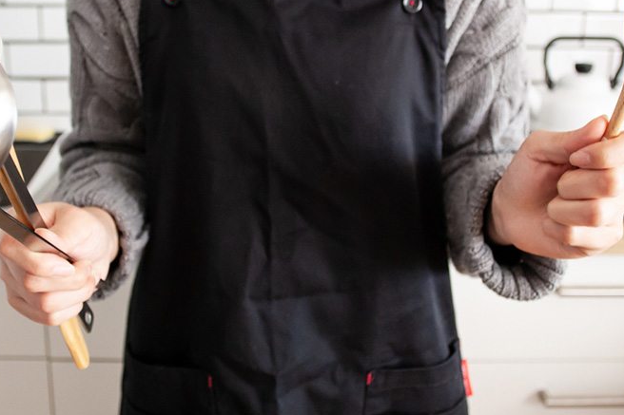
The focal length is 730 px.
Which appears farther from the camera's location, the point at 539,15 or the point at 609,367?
the point at 539,15

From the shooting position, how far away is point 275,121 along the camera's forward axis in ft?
2.51

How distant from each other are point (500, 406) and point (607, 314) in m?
0.23

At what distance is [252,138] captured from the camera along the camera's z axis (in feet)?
2.52

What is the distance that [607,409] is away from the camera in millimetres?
1277

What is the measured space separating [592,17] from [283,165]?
110 centimetres

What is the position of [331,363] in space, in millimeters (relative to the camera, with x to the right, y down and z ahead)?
(20, 172, 831)

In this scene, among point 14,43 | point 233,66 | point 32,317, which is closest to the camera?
point 32,317

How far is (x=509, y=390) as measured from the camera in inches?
49.8

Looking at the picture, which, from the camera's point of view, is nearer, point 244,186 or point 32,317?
point 32,317

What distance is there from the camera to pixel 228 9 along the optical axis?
0.75 metres

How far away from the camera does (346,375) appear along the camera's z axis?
32.8 inches

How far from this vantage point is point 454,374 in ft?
2.83

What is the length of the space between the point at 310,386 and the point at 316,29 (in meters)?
0.39

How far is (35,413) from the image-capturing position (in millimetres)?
1199

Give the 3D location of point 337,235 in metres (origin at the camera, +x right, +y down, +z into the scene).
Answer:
(0.03, 0.03, 0.80)

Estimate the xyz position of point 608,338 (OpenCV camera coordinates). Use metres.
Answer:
(0.48, 0.21, 1.25)

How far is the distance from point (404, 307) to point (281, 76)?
0.29 metres

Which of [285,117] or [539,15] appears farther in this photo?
[539,15]

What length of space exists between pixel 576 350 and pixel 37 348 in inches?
34.6

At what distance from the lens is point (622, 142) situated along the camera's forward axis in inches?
20.4

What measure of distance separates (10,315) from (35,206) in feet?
2.17

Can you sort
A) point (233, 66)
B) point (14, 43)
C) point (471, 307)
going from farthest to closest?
1. point (14, 43)
2. point (471, 307)
3. point (233, 66)
